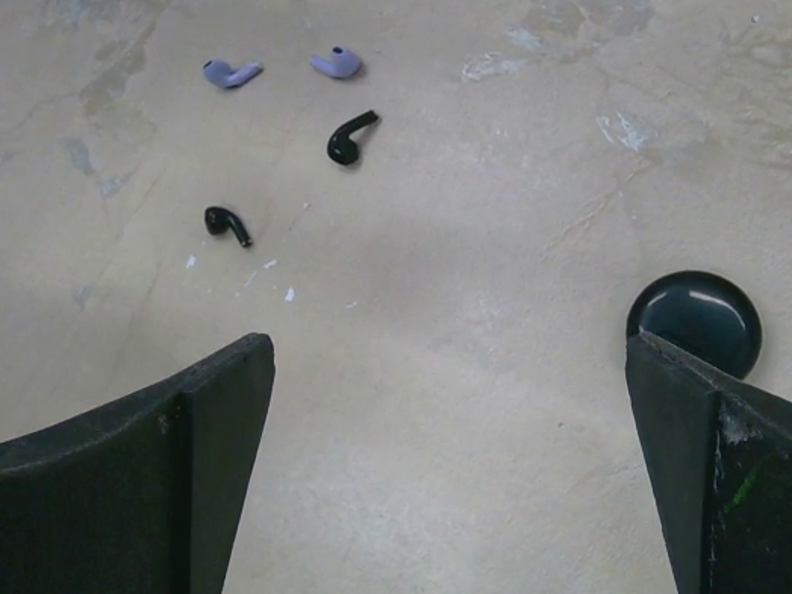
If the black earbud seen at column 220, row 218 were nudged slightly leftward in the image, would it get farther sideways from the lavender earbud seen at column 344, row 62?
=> Yes.
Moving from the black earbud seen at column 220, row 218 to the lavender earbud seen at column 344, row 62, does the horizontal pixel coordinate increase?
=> Yes.
